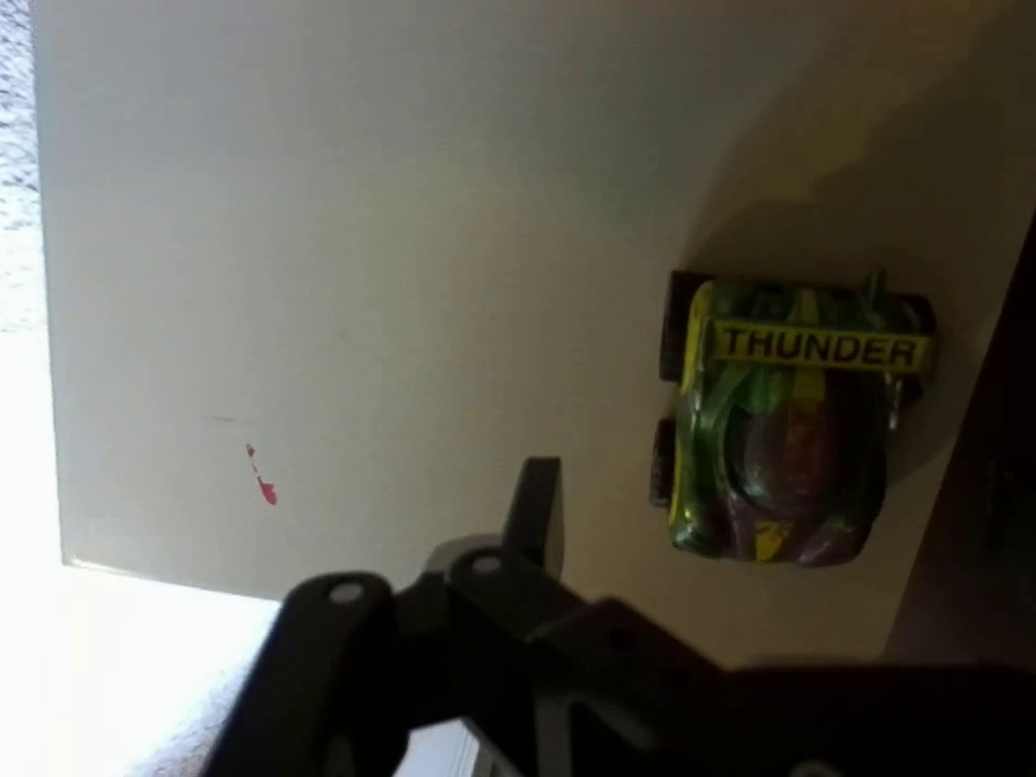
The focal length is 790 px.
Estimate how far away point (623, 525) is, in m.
0.241
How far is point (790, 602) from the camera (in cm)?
25.0
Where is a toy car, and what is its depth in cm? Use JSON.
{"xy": [793, 359], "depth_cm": 18.0}
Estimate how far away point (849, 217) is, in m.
0.209
